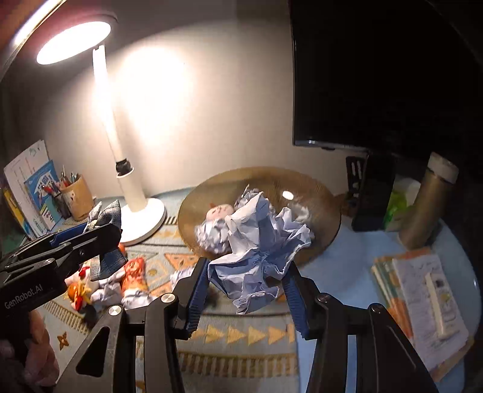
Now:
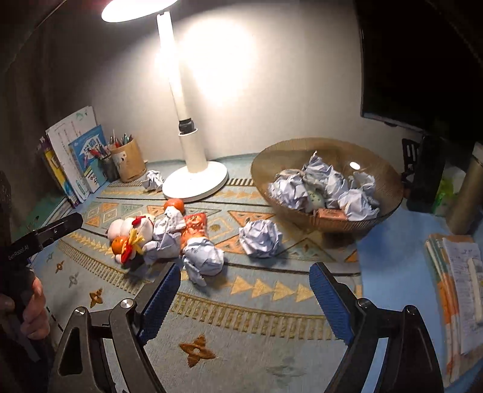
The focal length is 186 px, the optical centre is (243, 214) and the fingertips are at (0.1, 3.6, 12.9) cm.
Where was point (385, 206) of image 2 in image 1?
[320, 238]
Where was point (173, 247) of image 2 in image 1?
[115, 297]
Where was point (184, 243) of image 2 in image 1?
[123, 293]
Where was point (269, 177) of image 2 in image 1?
[201, 216]
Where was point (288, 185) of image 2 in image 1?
[213, 229]
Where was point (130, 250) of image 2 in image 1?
[81, 300]
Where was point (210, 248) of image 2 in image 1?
[144, 298]
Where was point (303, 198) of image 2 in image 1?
[229, 240]
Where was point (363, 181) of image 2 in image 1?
[296, 214]
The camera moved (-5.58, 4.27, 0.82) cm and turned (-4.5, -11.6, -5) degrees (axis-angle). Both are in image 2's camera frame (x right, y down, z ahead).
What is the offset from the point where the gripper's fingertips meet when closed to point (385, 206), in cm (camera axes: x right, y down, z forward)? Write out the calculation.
Match in image 1: (320, 238)
Lens distortion: too large to triangulate
Depth by eye ≈ 23.1 cm
Right of the camera ≈ 22.2 cm
Down from the camera ≈ -1.3 cm
From the fingertips = (right, down, depth) − fingertips = (22.2, -1.3, 23.1) − (0.1, 3.6, 12.9) = (22.1, -4.9, 10.2) cm
Between the fingers? no
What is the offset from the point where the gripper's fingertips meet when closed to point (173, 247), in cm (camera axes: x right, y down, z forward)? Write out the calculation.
Match in image 1: (115, 297)
Lens distortion: too large to triangulate
Depth by eye ≈ 24.3 cm
Right of the camera ≈ -9.7 cm
Down from the camera ≈ 4.6 cm
From the fingertips = (right, down, depth) − fingertips = (-9.7, 4.6, 24.3) − (0.1, 3.6, 12.9) = (-9.8, 1.0, 11.4) cm
Between the fingers? no
